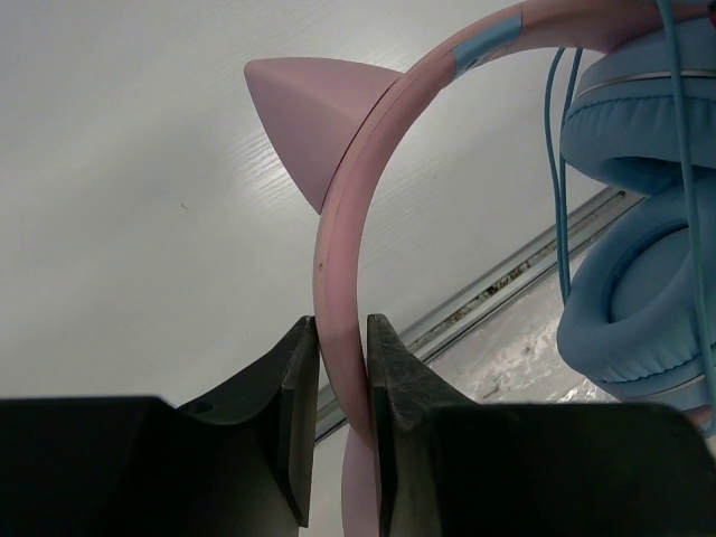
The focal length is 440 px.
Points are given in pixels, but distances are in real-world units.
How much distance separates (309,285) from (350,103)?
9.41 inches

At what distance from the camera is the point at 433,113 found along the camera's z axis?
1.261ft

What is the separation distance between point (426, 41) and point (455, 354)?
0.276m

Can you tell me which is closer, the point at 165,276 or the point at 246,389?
the point at 246,389

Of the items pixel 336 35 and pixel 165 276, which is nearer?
pixel 165 276

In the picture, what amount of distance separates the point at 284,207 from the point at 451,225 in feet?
0.469

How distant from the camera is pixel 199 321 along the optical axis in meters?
0.351

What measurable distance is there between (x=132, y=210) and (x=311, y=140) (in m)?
0.270

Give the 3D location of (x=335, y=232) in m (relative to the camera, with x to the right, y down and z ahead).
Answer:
(-0.008, -0.013, 0.129)

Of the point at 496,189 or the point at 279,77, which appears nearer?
the point at 279,77

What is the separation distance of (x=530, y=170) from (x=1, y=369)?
0.462 metres

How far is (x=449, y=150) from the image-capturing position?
0.383 metres

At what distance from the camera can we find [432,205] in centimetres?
37.8

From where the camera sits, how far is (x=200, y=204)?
35.9cm

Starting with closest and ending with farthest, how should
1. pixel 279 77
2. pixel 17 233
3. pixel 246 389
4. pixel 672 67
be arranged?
pixel 246 389
pixel 672 67
pixel 279 77
pixel 17 233

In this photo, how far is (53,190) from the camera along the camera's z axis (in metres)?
0.348

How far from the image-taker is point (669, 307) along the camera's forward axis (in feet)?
0.494

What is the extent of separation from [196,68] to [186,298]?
7.62 inches

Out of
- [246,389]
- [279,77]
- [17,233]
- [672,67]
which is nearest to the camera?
[246,389]

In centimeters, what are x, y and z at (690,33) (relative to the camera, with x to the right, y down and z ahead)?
(9.5, -7.0, 12.6)

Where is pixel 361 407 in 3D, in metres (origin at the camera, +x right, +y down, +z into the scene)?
(0.000, 0.039, 0.130)

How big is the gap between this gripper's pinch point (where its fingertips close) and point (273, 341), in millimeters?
220

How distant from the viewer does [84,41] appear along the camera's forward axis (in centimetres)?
35.9

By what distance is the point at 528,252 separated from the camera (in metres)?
0.383

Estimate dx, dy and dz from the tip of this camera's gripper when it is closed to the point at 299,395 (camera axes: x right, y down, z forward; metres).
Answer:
(-0.006, 0.008, -0.063)

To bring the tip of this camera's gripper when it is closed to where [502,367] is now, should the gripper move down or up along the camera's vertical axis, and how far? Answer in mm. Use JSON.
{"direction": "down", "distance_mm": 62}

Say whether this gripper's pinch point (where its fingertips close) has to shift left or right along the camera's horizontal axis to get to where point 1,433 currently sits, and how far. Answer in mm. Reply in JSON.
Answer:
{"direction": "left", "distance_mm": 21}
